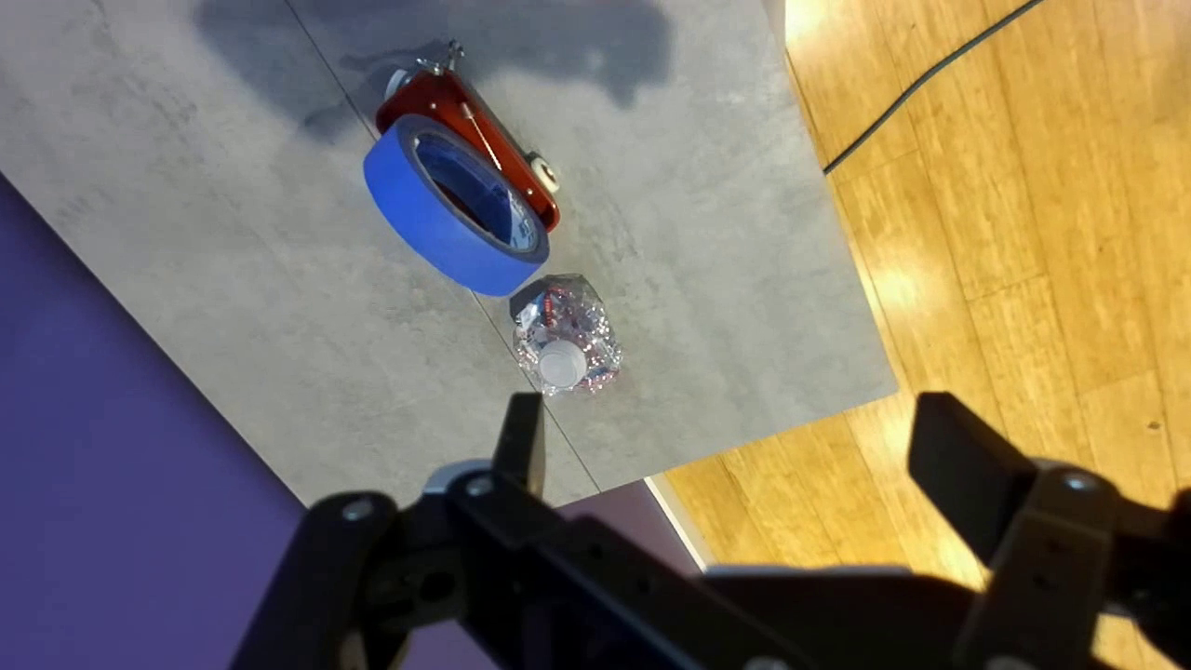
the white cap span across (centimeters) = 2.8
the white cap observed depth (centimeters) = 39.2
